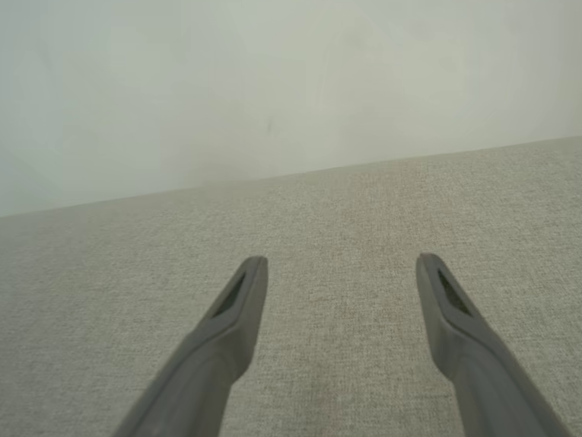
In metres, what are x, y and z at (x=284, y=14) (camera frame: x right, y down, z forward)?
(-0.004, -0.238, 0.468)

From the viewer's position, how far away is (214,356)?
7.9 cm

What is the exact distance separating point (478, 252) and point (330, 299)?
0.289 ft

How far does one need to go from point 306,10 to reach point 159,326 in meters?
0.402

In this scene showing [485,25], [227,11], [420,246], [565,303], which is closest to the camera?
[565,303]

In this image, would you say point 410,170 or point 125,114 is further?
point 125,114

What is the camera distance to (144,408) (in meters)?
0.067

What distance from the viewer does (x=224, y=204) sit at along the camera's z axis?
1.110 ft

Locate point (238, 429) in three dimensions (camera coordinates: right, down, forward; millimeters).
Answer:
(-21, 85, 148)

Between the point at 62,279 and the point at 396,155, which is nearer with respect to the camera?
the point at 62,279

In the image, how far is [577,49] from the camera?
0.410 meters

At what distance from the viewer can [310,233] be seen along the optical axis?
0.255 metres

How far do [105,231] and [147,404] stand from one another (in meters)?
0.297

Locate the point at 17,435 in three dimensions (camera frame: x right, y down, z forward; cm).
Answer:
(-12.3, 9.7, 17.5)

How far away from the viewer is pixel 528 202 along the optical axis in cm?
22.6

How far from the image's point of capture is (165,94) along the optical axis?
1.784 ft

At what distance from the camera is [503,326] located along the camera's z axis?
15.1 centimetres

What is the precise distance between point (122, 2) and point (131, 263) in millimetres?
375

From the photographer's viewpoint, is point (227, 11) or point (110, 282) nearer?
point (110, 282)

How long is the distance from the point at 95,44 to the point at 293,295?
48.1 cm

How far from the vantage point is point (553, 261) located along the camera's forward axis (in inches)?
6.90

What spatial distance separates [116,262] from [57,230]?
117 millimetres

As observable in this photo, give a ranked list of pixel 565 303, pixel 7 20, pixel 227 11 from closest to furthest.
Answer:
1. pixel 565 303
2. pixel 227 11
3. pixel 7 20
